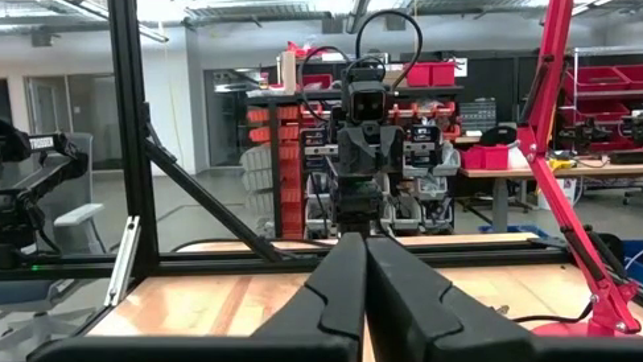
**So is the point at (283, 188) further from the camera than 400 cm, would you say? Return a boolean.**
false

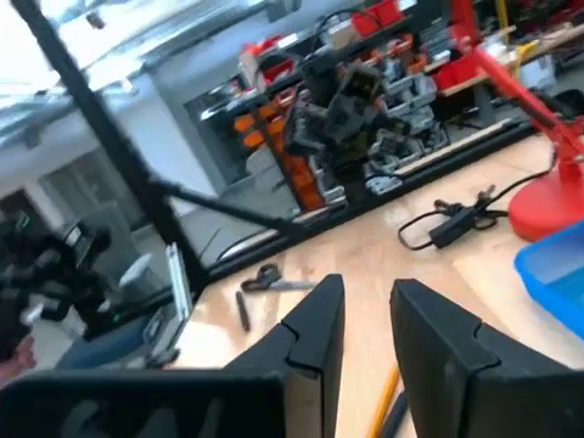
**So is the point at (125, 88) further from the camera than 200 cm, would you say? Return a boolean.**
true

